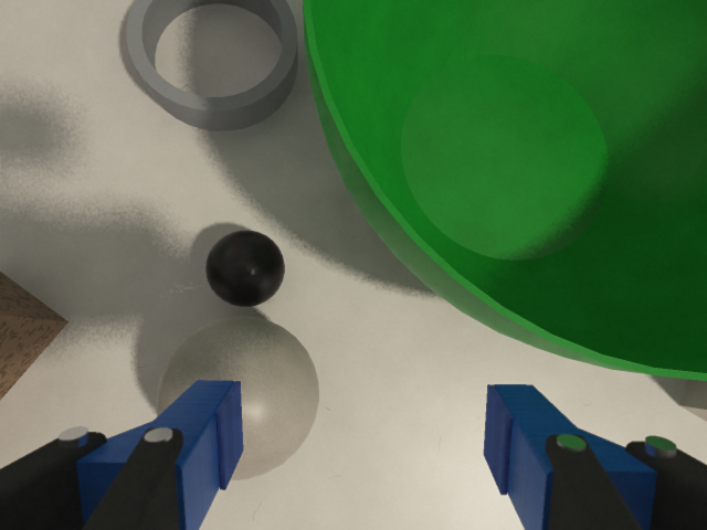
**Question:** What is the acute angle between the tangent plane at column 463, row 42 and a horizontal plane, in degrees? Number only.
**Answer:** 47

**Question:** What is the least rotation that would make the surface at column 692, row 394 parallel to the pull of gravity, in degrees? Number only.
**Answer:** 0

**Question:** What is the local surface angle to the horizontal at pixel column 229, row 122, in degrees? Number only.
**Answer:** 90

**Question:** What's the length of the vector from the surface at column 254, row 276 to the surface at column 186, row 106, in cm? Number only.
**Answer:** 10.2

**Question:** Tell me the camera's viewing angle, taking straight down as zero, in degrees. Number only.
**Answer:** 12

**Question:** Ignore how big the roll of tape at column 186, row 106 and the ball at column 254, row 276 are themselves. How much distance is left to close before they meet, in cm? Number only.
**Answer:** 6.6

